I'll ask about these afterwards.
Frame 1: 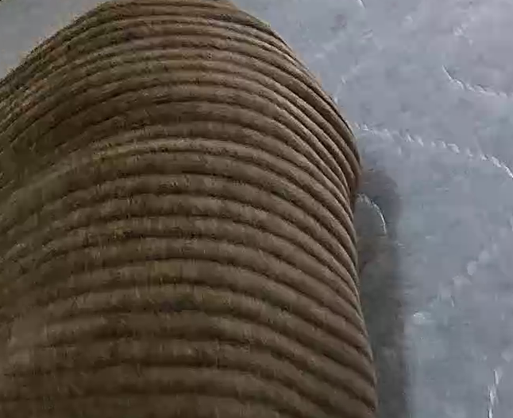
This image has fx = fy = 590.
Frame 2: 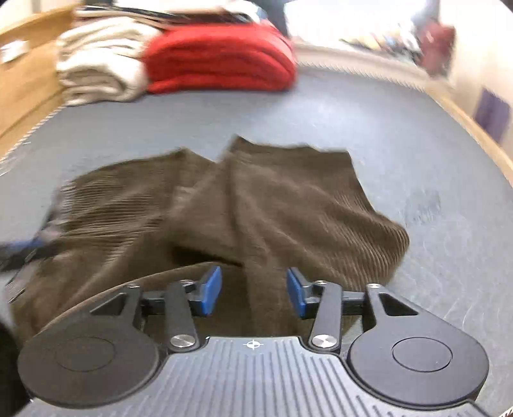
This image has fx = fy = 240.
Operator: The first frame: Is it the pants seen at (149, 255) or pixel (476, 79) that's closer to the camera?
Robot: pants seen at (149, 255)
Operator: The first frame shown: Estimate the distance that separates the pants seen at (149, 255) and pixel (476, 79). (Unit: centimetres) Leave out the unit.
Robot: 18.9
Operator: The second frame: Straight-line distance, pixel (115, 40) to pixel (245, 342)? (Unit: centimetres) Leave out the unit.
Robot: 112.1
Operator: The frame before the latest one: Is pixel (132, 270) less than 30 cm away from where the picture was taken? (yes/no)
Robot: Yes
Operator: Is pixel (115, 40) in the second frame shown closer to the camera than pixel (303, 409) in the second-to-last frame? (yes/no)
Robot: No
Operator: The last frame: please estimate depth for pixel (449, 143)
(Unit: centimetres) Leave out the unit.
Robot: 44.5
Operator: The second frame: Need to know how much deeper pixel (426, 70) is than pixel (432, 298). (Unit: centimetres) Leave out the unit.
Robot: 86.7
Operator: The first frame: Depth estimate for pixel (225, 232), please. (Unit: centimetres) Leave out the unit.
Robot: 15.6
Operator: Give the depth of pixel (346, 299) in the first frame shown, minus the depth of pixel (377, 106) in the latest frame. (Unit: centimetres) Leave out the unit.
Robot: -39.8
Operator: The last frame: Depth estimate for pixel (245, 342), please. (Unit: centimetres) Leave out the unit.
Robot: 6.0
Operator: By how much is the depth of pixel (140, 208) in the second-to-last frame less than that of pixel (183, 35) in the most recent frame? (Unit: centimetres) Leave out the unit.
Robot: 48.9
